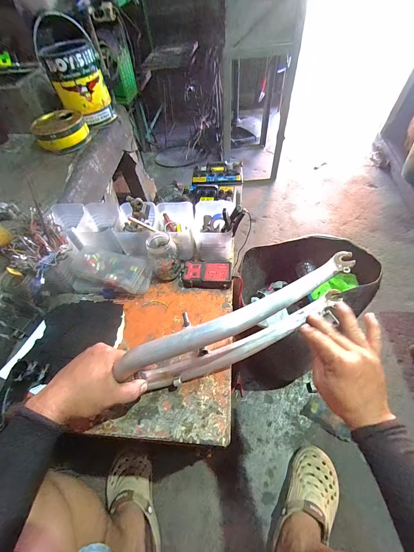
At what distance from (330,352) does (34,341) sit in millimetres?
557

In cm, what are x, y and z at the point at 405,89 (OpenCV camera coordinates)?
(112.6, -106.0, 141.7)

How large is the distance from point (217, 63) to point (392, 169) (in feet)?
3.787

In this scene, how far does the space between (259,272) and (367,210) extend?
0.912m

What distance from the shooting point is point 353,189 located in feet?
4.776

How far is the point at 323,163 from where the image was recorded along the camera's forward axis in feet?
5.201

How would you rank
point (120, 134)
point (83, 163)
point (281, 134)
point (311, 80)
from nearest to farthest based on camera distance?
point (83, 163), point (120, 134), point (281, 134), point (311, 80)

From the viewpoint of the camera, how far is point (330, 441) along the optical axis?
0.764 m

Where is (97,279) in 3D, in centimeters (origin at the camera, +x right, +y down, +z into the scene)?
(-24.3, 0.7, 55.5)

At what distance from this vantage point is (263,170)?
1.609m

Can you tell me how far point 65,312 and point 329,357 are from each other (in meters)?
0.518

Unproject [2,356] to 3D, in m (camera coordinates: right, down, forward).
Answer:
(-0.391, 0.153, 0.477)

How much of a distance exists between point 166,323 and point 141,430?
0.616 ft

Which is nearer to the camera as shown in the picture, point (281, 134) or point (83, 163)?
point (83, 163)

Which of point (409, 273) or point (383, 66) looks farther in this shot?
point (383, 66)

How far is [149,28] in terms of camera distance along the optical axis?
1605 millimetres

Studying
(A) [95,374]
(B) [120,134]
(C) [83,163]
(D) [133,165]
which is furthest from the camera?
(D) [133,165]

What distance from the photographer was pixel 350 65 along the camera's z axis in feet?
4.924

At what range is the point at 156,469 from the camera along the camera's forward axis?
0.725m

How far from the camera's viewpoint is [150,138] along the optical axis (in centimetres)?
176.4

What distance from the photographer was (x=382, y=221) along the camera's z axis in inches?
50.55

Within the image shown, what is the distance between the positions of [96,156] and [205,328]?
756 millimetres

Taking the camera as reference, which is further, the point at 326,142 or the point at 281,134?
the point at 326,142
